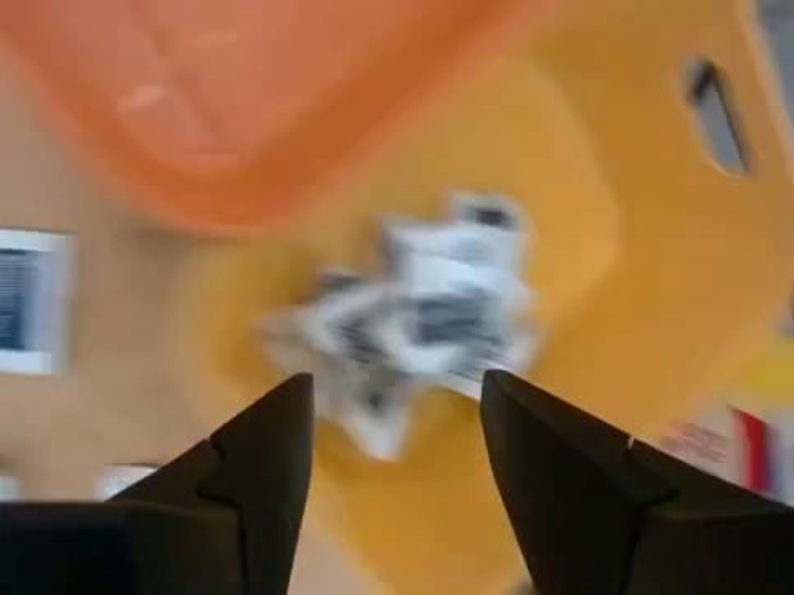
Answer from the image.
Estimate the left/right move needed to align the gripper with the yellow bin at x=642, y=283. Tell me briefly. 12.2 cm right or so.
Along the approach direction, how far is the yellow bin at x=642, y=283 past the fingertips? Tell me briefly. Still 12.8 cm.
